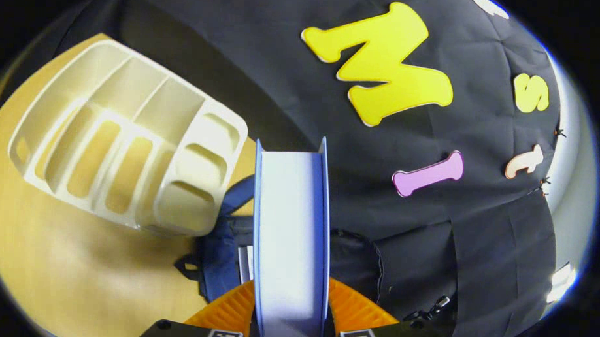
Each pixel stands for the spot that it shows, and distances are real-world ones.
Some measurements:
A straight line from the spot at pixel (x=450, y=121) to the spot at pixel (x=425, y=134) would be 8.8 cm long.
The additional distance from the camera to the spot at pixel (x=450, y=121), beyond the spot at pixel (x=327, y=52), is 7.8 cm.
Between the spot at pixel (x=408, y=81) and the spot at pixel (x=425, y=134), the lens is nearest to the spot at pixel (x=408, y=81).
The 3D distance between the spot at pixel (x=408, y=81) and the spot at pixel (x=327, y=52) comes to 19.5 cm.
Measured from the camera, the spot at pixel (x=202, y=80) is 43.9 cm away.
The spot at pixel (x=195, y=61) sits 38.8 cm from the camera.
Seen from the camera, the spot at pixel (x=309, y=334) lies at a depth of 8.0 cm.
